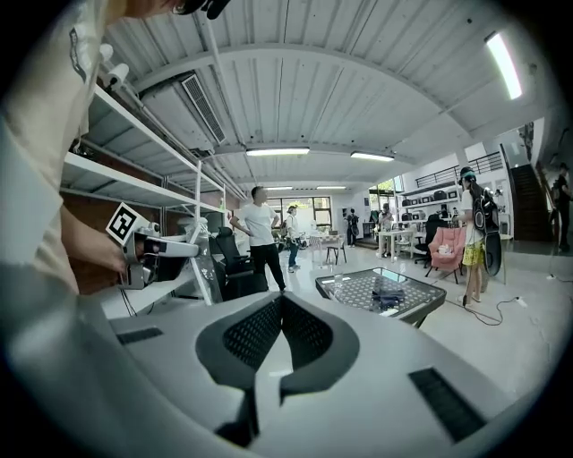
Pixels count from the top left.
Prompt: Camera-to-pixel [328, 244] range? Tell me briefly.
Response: About 10.6 feet.

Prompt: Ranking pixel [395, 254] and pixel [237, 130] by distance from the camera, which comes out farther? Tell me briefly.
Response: Looks like pixel [395, 254].

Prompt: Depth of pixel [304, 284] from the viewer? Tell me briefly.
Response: Looks like 8.1 feet.

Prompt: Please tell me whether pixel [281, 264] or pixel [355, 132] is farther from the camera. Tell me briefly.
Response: Farther: pixel [281, 264]

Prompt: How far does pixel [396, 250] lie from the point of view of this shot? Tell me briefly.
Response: Maybe 11.7 feet.

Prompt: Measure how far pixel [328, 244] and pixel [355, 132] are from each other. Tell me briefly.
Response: That's roughly 8.5 feet.

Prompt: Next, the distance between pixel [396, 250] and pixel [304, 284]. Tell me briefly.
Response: I'd say 11.1 feet.

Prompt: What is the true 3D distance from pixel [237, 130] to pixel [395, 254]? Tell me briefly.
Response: Around 17.1 feet, point to point.

